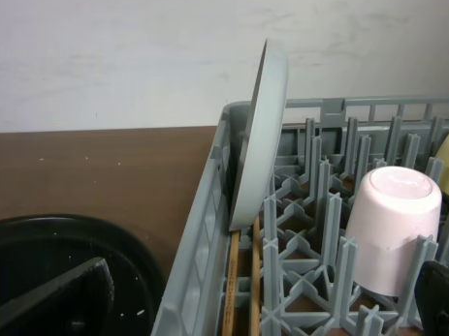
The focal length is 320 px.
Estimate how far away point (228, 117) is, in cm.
41.2
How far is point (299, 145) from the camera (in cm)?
47.1
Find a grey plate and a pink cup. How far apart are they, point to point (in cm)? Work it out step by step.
Grey plate: at (260, 134), depth ≈ 22.5 cm
Pink cup: at (393, 230), depth ≈ 22.2 cm
Gap in the image plane ≈ 11.6 cm
Depth gap = 22.5 - 22.2 = 0.3 cm
Straight-line distance = √(gap in the image plane² + depth gap²) = √(11.6² + 0.3²) = 11.6 cm
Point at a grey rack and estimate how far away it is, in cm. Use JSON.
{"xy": [204, 259], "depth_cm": 22.7}
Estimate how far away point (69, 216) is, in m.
0.369
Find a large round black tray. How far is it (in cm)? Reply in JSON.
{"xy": [39, 259], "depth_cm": 33.0}
